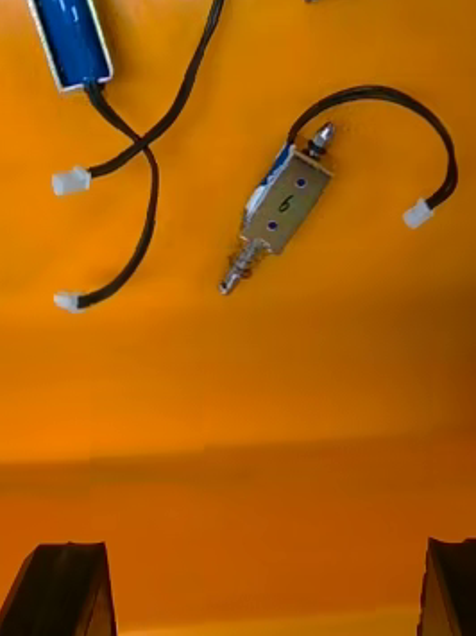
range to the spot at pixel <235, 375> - 23.5 cm
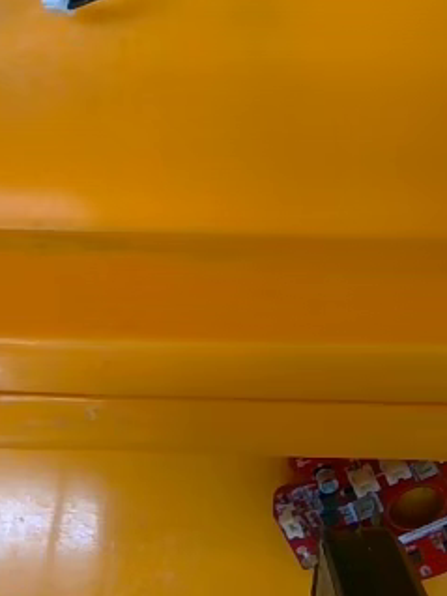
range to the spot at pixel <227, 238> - 23.2 cm
